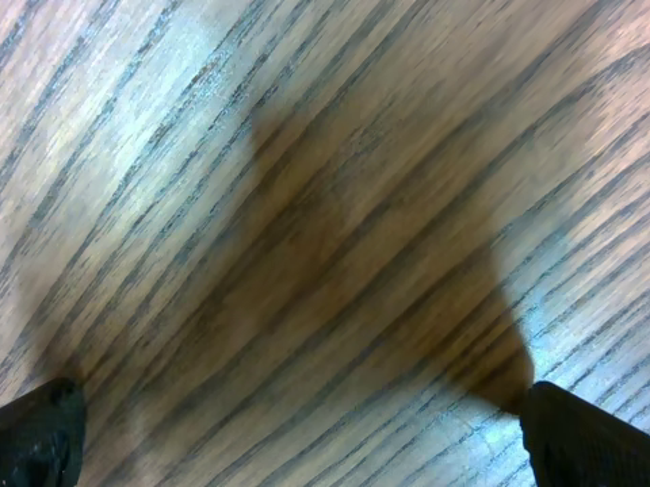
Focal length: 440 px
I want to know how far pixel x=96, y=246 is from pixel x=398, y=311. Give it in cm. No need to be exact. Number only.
6
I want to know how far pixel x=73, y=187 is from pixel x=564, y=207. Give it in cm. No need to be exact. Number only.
10
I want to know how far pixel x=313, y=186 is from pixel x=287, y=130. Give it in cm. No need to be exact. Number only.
1
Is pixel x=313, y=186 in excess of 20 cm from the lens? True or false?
False.
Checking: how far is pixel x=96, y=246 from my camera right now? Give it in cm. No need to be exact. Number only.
9
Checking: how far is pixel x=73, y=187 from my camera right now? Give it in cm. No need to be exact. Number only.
8
